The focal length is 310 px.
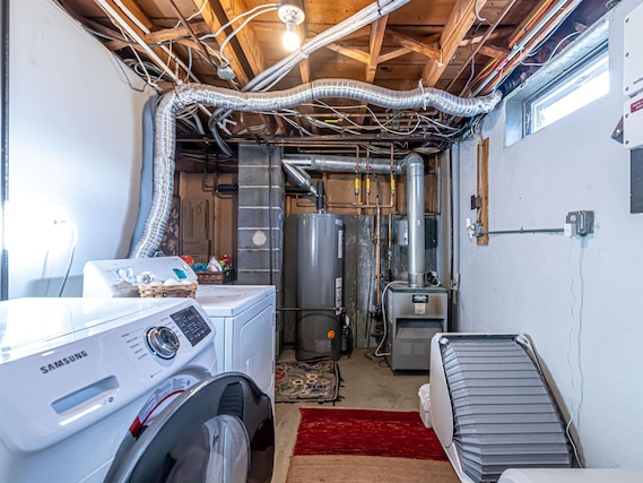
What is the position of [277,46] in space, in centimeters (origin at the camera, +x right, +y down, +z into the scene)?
(-27, -123, 200)

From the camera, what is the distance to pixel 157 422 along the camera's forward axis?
0.62 m

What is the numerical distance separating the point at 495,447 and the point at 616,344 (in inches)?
28.5

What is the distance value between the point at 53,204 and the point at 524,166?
260 centimetres

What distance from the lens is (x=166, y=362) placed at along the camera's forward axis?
2.54ft

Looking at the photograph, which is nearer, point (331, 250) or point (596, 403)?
point (596, 403)

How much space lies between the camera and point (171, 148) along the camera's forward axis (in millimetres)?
2140

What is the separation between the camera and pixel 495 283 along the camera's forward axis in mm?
2304

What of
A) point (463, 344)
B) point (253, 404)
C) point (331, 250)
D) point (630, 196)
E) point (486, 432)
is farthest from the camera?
point (331, 250)

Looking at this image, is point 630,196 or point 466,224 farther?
point 466,224

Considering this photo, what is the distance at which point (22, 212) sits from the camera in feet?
4.54

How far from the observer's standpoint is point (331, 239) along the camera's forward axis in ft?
11.1

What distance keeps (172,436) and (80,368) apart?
218 mm

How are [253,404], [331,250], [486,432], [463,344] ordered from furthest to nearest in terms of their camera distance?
[331,250] > [463,344] > [486,432] > [253,404]

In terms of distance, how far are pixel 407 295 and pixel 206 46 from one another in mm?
2453

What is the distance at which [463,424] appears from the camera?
1587mm

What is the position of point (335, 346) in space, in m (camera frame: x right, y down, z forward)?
(0.15, 1.11, 3.32)

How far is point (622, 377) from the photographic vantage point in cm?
126

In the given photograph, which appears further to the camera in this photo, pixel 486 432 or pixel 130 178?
pixel 130 178

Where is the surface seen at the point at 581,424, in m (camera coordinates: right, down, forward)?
(1.28, 0.90, 1.48)

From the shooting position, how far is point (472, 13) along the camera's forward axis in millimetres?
1420

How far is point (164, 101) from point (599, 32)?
243 centimetres

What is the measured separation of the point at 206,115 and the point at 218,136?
0.70 ft
